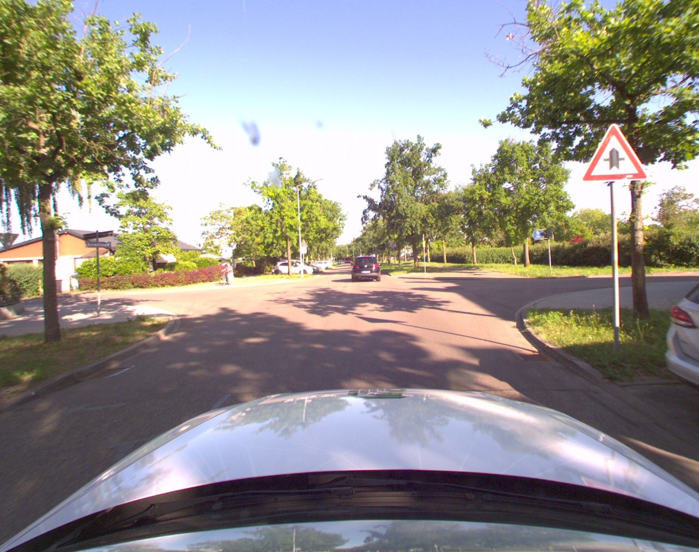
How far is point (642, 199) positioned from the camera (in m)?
5.85

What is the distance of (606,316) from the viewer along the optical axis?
612 cm

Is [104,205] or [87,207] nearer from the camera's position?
[104,205]

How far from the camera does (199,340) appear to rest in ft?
25.6

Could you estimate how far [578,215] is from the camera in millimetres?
25439

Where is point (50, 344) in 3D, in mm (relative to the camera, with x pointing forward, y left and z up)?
(7580, 5883, -1314)

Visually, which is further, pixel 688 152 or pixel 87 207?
pixel 87 207

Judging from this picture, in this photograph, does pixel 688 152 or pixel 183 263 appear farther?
pixel 183 263

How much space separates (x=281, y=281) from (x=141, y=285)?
9595 millimetres

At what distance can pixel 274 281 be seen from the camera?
29079 millimetres

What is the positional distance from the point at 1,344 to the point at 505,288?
47.6 feet

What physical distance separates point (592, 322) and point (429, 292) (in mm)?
7690

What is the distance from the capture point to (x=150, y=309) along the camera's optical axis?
13.7m

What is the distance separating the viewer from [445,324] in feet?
24.9

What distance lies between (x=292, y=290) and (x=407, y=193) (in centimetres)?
1752

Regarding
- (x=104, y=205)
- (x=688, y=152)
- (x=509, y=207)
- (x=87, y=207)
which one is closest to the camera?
(x=688, y=152)

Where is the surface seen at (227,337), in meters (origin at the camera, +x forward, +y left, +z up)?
(7.66, 2.49, -1.25)

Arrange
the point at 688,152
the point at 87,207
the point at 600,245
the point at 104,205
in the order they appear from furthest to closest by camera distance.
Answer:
1. the point at 600,245
2. the point at 87,207
3. the point at 104,205
4. the point at 688,152

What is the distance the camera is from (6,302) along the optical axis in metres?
12.7

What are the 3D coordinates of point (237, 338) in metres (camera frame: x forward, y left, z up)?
(7.45, 2.21, -1.24)

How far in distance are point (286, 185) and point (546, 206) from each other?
22258mm

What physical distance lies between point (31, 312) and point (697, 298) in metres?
17.9

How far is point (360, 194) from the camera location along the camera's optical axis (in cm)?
3633
